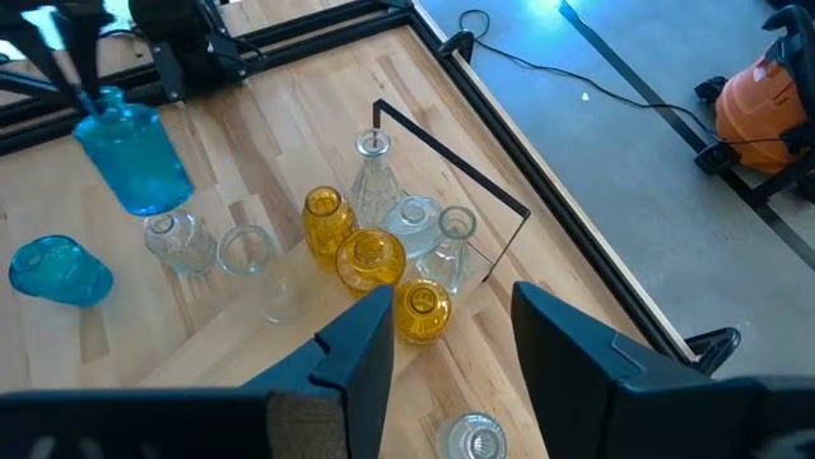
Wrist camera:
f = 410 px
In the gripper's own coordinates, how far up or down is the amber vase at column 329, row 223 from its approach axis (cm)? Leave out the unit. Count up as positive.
-9
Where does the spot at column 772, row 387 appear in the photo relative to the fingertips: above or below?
below
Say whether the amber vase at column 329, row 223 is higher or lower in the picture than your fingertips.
higher
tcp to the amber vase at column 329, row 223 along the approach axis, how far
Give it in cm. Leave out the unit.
30
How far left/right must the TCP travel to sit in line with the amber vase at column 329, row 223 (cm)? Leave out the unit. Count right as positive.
-10
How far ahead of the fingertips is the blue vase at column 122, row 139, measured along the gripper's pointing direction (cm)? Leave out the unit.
24
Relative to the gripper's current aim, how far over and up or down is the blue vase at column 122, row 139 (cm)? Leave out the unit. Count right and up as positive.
[-25, 1]
